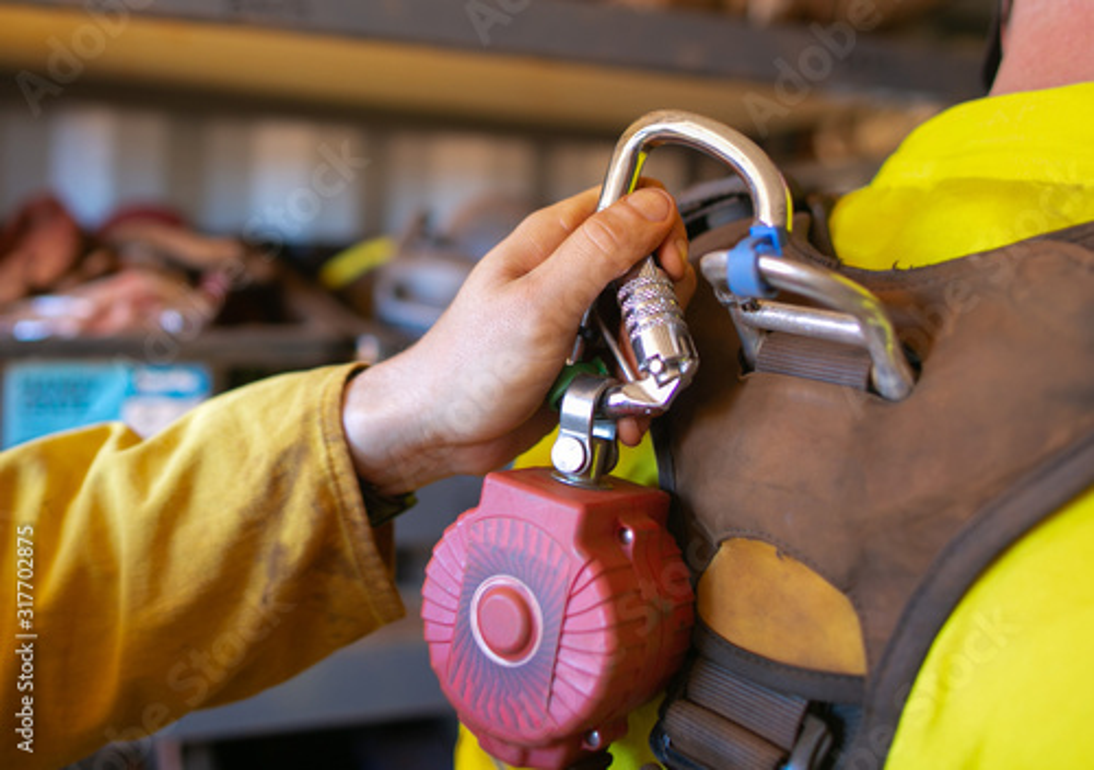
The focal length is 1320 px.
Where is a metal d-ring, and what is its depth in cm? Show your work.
Position in the image: (817, 322)
Opposite edges: (701, 259), (911, 368)
Size in the image = sqrt((911 - 701)^2 + (368 - 259)^2) = 237 px
True size: about 8.0 cm
Depth = focal length * true size / size in the image = 1320 * 8.0 / 237 = 44.6 cm
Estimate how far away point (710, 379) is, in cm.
51.7
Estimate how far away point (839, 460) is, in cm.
46.0
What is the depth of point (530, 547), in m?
0.47
